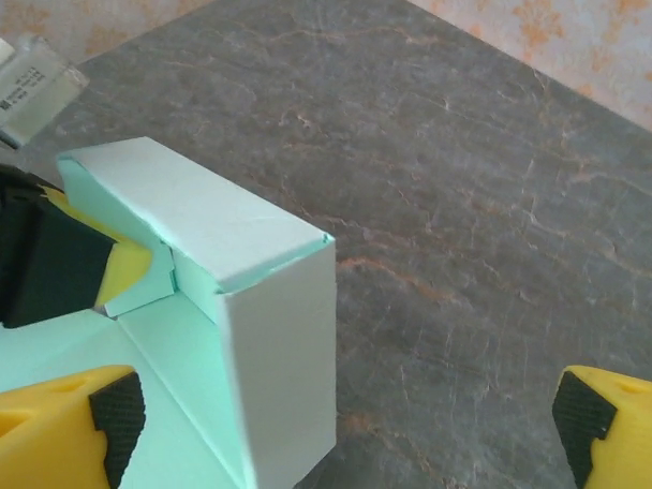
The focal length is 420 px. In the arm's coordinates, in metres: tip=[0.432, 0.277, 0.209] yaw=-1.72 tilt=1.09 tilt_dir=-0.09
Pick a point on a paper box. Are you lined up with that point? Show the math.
Paper box: at (225, 330)
Where the gripper would land if lowered straight down: (381, 475)
Gap right in the image ≈ -0.036 m
Gap up in the image ≈ 0.020 m
Image right, in the arm's axes = (cos(yaw), sin(yaw)) = (cos(-1.72), sin(-1.72)) = (-0.149, -0.989)
Image up, in the arm's axes = (-sin(yaw), cos(yaw)) = (0.989, -0.149)
Move = gap right × image right + gap up × image up = -0.036 × (-0.149, -0.989) + 0.020 × (0.989, -0.149) = (0.025, 0.033) m
Target = tip + move = (0.432, 0.277) + (0.025, 0.033) = (0.457, 0.310) m
Distance to move = √(0.025² + 0.033²) = 0.041 m
Lined up (within 0.02 m)? 0.041 ≥ 0.02, so no
